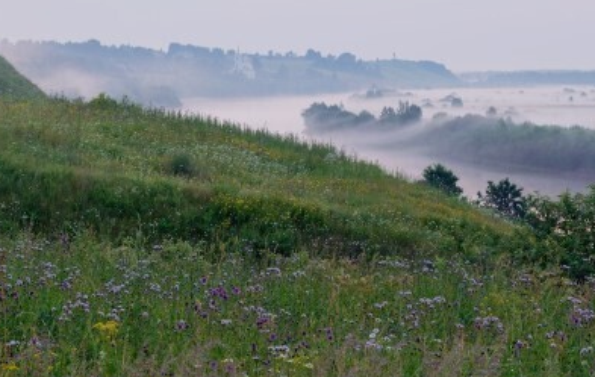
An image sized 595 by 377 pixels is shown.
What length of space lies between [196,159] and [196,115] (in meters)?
9.23

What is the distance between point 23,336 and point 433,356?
116 inches

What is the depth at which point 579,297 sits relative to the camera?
9635 millimetres

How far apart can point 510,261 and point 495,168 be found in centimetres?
5935

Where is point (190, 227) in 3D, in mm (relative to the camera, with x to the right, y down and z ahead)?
(-1967, 716, 19219)

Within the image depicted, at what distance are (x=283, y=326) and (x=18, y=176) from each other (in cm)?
1301

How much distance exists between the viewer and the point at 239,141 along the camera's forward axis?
31.3 meters

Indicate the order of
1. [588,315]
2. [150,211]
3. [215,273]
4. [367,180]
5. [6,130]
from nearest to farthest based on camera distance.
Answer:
[588,315]
[215,273]
[150,211]
[6,130]
[367,180]

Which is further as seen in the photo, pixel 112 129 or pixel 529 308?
pixel 112 129

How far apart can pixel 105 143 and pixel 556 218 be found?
14.5 meters

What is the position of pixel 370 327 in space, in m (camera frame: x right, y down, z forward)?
(0.61, 1.17, 8.65)

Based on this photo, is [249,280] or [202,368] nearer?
[202,368]

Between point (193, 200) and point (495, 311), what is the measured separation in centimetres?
1190

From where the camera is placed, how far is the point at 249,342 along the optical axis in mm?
7653

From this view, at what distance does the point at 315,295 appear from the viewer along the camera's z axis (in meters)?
9.58

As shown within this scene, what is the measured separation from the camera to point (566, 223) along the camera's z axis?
14.3 meters

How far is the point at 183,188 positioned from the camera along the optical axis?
67.9 ft

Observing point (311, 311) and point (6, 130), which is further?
point (6, 130)

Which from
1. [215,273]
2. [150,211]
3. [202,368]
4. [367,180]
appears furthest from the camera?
[367,180]

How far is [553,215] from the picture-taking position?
571 inches

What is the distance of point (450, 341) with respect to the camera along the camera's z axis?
26.5 ft

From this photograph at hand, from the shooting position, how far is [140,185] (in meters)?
20.5

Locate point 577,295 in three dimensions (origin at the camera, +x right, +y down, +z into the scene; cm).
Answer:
(276, 107, 999)
